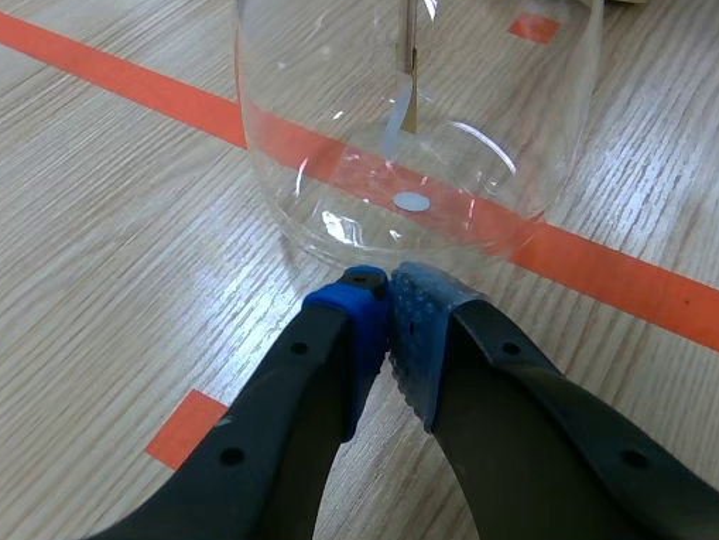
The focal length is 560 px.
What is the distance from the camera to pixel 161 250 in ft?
0.596

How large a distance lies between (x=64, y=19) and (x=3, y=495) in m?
0.245

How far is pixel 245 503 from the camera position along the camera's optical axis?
0.076 m

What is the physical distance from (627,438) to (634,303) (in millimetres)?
78

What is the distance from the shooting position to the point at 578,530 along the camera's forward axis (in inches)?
3.44

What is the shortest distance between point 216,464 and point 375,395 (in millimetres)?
68

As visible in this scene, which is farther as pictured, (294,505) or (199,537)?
(294,505)

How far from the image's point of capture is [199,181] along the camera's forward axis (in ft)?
0.657

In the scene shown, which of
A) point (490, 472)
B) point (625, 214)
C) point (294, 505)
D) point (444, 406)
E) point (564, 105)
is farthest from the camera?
point (564, 105)

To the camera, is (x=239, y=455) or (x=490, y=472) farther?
(x=490, y=472)

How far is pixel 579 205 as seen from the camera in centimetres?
18.0

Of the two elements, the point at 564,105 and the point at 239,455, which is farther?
the point at 564,105

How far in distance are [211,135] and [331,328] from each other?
124 mm

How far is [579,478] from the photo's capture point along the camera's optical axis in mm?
86

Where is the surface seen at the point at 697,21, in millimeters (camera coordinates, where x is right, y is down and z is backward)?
(143, -105, -236)

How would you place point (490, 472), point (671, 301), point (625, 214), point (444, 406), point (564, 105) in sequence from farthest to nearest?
1. point (564, 105)
2. point (625, 214)
3. point (671, 301)
4. point (444, 406)
5. point (490, 472)

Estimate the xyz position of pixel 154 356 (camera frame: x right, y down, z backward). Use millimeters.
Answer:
(-59, 25, -158)

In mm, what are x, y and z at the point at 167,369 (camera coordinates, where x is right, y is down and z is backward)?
(-54, 28, -155)

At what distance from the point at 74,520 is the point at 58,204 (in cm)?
11.6

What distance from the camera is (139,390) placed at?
5.98 inches

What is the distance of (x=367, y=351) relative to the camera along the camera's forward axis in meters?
0.144

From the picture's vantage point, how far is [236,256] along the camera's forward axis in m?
0.178
